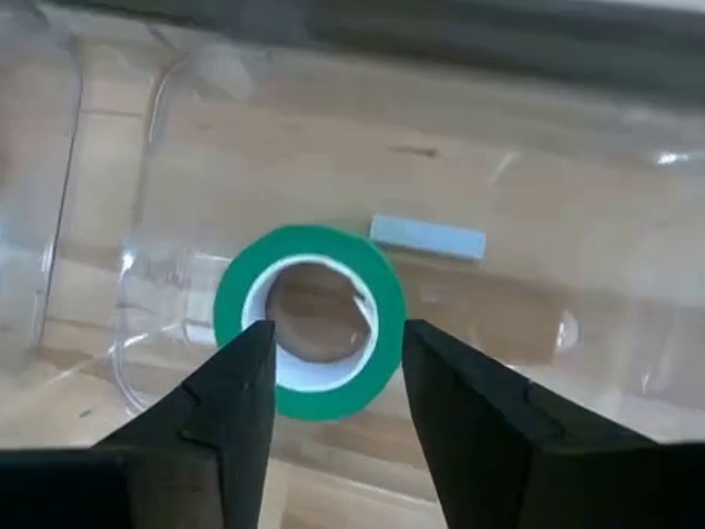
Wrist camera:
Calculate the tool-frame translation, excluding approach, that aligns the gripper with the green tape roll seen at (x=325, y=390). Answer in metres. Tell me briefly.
Move the gripper 0.003 m left and 0.037 m down.
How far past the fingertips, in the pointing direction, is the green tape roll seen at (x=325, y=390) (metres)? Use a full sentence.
The gripper's remaining advance to be level with the green tape roll seen at (x=325, y=390) is 0.032 m.
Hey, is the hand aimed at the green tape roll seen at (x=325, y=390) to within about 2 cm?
no
